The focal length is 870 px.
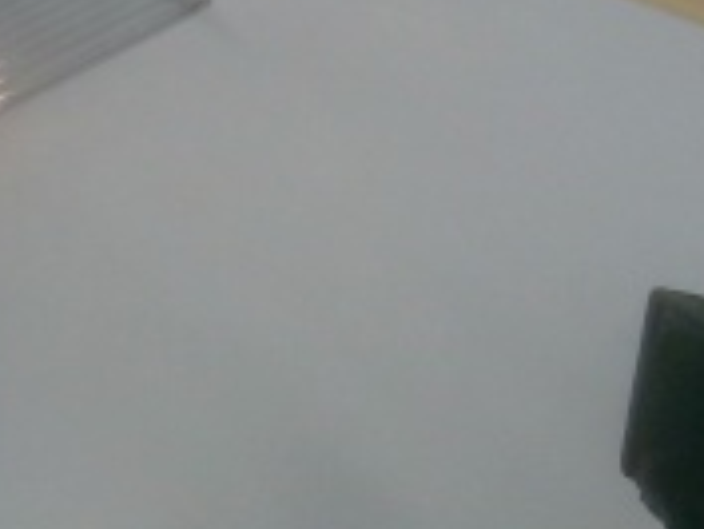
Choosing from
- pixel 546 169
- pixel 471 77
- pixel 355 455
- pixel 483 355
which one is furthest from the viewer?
pixel 471 77

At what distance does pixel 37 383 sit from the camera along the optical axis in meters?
0.231

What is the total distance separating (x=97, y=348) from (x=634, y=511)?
0.144m

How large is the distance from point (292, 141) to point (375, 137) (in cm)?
2.9

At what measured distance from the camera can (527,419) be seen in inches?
8.96

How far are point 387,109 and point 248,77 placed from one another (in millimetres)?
56

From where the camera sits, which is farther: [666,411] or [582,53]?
[582,53]

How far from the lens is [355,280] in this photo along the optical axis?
0.259m

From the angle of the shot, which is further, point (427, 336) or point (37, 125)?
point (37, 125)

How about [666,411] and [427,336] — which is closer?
[666,411]

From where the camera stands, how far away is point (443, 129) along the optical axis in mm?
307

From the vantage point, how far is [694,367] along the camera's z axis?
9.3 centimetres

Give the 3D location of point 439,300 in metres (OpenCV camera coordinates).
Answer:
(0.024, 0.010, 0.254)

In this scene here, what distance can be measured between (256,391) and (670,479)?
14.7 cm

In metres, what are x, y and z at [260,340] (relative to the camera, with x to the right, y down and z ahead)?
(-0.026, 0.021, 0.243)

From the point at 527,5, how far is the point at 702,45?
0.066 m

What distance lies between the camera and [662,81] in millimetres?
324

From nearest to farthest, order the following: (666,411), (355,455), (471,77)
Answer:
(666,411)
(355,455)
(471,77)

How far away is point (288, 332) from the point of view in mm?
245

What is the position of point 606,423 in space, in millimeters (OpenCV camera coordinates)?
(62, 40, 227)

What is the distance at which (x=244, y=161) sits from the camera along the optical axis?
0.969 ft

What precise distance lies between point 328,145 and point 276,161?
19mm

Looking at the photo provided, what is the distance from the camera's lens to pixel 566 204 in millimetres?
281
